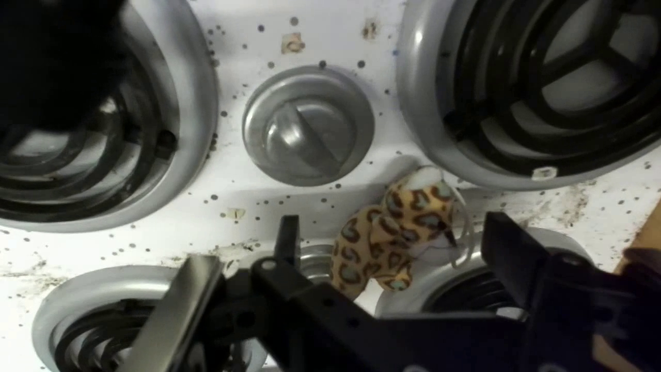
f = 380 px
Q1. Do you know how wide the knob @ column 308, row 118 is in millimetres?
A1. 51

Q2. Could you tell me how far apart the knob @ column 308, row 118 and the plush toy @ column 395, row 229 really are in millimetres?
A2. 55

